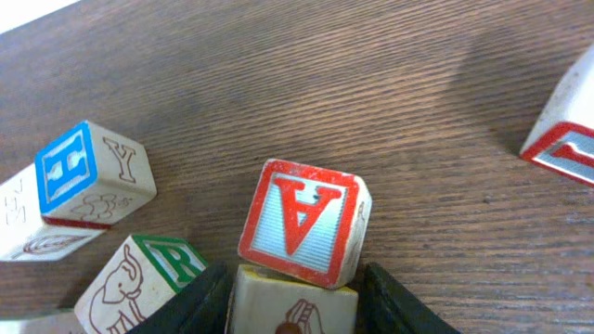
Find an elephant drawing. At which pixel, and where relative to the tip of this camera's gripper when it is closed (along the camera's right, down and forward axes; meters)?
(140, 273), offset (-0.048, -0.001, 0.000)

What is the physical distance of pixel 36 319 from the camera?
4.26 inches

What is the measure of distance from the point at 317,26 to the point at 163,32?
95 mm

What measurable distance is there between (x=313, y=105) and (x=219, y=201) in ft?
0.190

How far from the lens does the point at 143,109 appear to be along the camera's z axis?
16.2 centimetres

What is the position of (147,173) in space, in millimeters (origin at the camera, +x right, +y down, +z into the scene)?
(-69, 3, 141)

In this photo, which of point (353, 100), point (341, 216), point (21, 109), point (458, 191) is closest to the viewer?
point (341, 216)

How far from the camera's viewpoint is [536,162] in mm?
95

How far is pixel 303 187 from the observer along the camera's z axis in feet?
0.285

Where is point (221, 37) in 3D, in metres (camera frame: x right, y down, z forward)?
(-0.039, -0.068, 0.159)

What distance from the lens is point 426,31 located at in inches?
4.85

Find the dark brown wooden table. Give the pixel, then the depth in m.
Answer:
[371, 74], 0.125 m

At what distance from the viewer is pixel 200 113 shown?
14.8 centimetres

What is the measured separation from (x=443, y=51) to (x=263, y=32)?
84 millimetres

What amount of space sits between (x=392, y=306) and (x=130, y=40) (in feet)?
0.659

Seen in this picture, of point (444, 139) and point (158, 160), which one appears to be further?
point (158, 160)

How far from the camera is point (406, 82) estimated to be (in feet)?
0.392

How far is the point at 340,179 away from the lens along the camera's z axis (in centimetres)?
8.5

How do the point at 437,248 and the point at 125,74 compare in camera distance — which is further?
the point at 125,74
